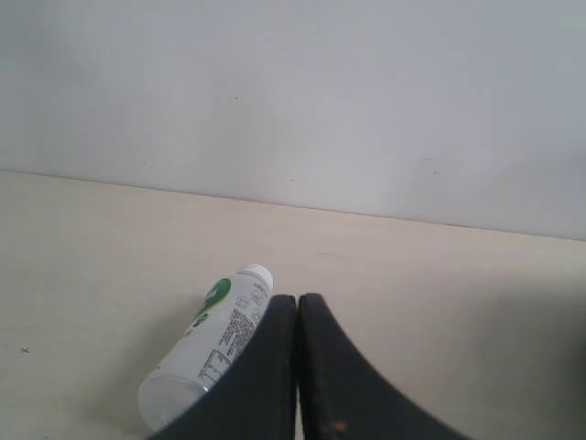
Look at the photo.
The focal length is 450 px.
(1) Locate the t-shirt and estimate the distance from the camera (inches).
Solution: I can't see the t-shirt here.
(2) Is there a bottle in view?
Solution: yep
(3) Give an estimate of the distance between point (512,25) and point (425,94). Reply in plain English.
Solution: 5.2 inches or so.
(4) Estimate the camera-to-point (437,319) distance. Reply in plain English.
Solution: Maybe 19.1 inches.
